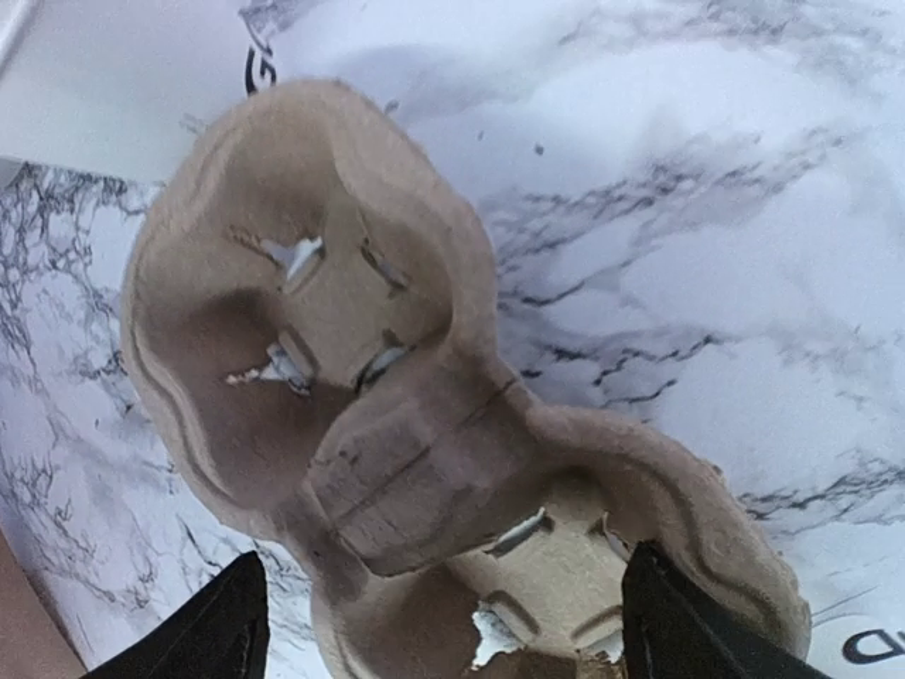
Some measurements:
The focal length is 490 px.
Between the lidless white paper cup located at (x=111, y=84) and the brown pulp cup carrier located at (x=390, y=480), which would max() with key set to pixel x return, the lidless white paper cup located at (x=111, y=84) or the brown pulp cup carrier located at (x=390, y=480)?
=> the brown pulp cup carrier
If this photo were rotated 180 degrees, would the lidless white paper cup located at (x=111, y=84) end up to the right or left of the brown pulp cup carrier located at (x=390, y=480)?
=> right
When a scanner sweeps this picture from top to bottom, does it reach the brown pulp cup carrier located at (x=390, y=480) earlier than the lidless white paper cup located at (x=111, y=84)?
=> no
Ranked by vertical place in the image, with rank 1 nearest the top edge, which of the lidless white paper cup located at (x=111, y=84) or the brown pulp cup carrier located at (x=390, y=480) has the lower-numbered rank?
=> the lidless white paper cup
